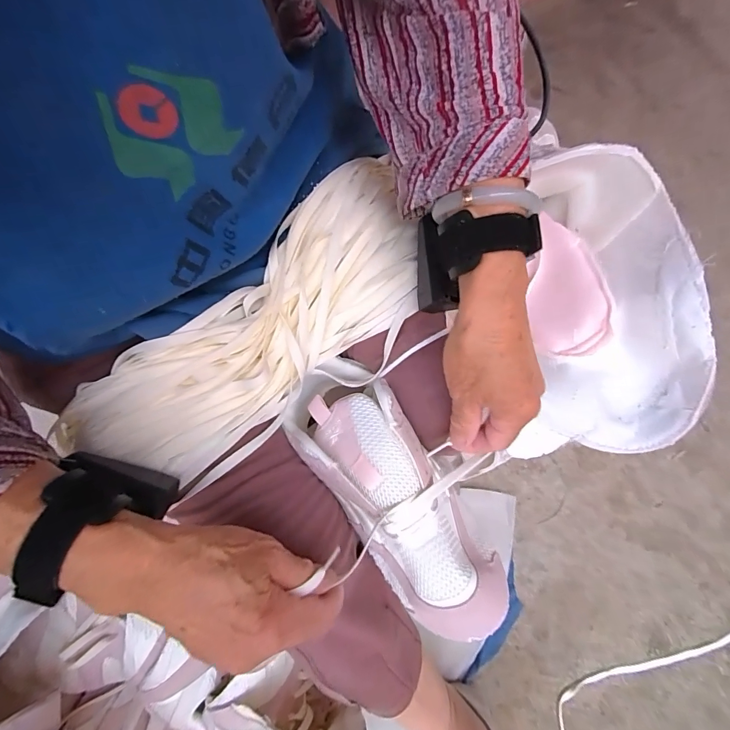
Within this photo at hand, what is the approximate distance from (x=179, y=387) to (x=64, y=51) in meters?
0.198

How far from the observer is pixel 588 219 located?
320 millimetres

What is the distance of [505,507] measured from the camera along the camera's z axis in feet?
2.051

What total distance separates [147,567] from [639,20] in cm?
156.4

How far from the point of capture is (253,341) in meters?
0.307

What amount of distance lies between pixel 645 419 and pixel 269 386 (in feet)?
0.924

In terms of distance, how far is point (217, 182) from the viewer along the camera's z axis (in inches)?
9.15

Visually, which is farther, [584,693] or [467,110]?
[584,693]

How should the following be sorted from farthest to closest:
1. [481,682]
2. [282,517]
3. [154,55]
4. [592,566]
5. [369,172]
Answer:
[592,566] → [481,682] → [369,172] → [282,517] → [154,55]

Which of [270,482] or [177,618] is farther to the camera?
[270,482]

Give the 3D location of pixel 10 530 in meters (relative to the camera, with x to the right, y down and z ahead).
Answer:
(-0.171, 0.080, 0.185)

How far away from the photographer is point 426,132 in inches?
9.41

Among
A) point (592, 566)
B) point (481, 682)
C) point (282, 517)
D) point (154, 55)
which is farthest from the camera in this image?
point (592, 566)

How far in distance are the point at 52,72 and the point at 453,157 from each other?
193mm

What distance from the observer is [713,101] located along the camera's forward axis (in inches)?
36.02

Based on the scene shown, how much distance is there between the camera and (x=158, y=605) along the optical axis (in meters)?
0.202

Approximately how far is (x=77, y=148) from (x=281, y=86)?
0.380 feet

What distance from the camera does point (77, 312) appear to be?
20.3 cm

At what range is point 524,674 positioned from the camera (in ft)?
1.833

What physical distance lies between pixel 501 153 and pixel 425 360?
15.8cm

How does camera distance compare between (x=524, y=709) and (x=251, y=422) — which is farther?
(x=524, y=709)

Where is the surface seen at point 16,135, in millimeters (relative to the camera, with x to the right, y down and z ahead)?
(-144, -95, 159)

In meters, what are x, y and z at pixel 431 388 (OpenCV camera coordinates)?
(0.055, 0.020, 0.318)
